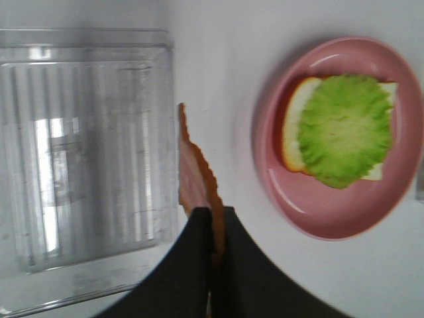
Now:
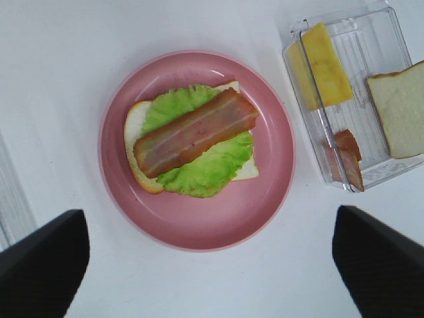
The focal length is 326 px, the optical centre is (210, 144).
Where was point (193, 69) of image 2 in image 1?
[356, 56]
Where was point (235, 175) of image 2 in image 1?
[366, 174]
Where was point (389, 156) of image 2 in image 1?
out of view
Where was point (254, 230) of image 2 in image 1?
[362, 228]
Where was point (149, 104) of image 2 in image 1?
[319, 82]
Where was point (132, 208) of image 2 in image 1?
[266, 179]
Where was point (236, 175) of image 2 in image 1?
[366, 174]
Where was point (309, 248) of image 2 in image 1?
[385, 253]
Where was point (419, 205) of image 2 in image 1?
out of view
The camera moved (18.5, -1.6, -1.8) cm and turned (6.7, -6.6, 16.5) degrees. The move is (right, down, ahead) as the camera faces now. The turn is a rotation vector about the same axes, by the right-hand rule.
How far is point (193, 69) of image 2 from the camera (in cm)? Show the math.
Same point in image 1: (356, 56)
Lens distortion: small
Without the rotation = (356, 56) rotated by (-6.7, 6.6, -16.5) degrees = (370, 48)
Disparity in x = 370 - 193 = 177 px
Pixels from centre = 370 - 210 = 160 px
Depth = (focal length * move right - pixels from centre * move ahead) / disparity = (326 * 18.5 - 160 * (-1.8)) / 177 = (6031 - (-288)) / 177 = 6319 / 177 = 35.7 cm
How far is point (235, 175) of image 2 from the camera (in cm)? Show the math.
Same point in image 1: (366, 174)
Lens distortion: small
Without the rotation = (366, 174) rotated by (-6.7, 6.6, -16.5) degrees = (425, 161)
Disparity in x = 425 - 235 = 190 px
Pixels from centre = 425 - 210 = 215 px
Depth = (focal length * move right - pixels from centre * move ahead) / disparity = (326 * 18.5 - 215 * (-1.8)) / 190 = (6031 - (-387)) / 190 = 6418 / 190 = 33.8 cm
